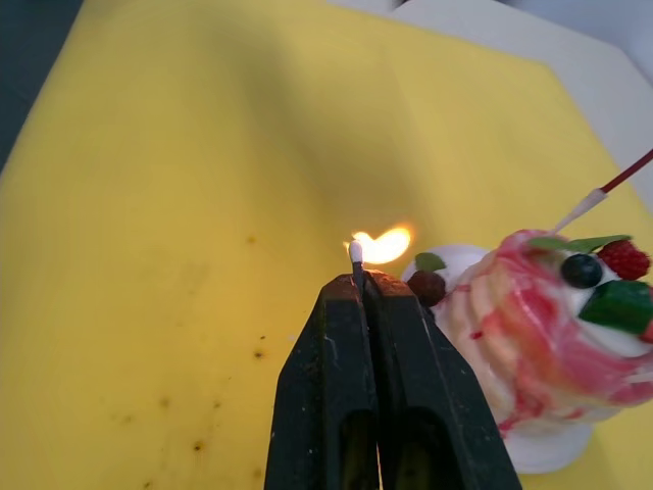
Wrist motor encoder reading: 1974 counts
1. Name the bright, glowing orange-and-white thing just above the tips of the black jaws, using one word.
flame
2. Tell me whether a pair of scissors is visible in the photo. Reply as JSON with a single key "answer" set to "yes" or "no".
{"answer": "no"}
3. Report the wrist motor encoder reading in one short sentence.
The wrist motor encoder reads 1974 counts.
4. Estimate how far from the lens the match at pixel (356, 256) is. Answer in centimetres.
Roughly 11.0 centimeters
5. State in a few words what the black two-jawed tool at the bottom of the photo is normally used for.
gripping and holding objects
